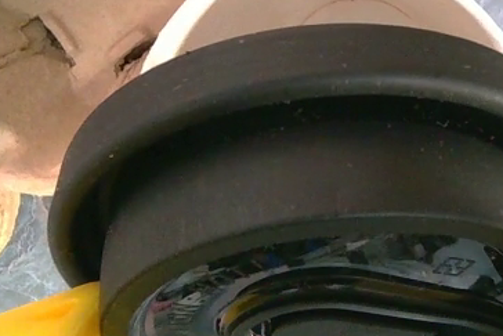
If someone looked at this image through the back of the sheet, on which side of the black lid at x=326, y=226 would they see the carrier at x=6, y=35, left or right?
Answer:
right
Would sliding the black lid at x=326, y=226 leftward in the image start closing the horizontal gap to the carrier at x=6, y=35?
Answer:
yes
